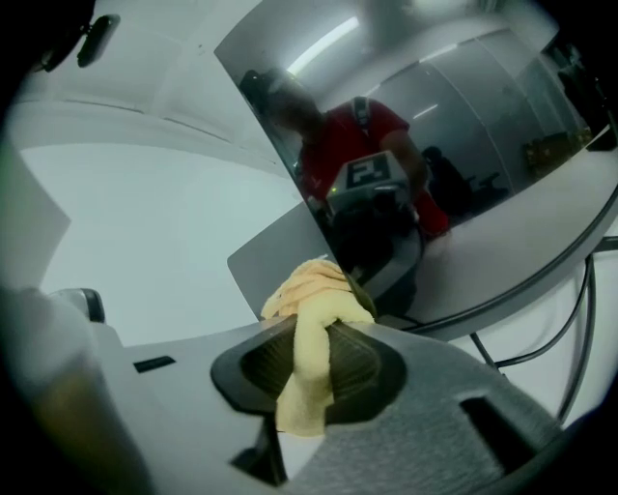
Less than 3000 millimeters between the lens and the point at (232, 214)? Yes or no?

yes

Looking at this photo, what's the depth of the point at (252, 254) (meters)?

About 0.298 meters.

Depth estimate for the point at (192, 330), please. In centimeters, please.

The camera is 65.9 centimeters from the point at (192, 330).

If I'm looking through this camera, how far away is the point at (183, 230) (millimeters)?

Maybe 908 millimeters.

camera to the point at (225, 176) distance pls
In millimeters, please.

Around 1594 millimeters.

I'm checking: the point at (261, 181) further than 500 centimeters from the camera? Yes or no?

no

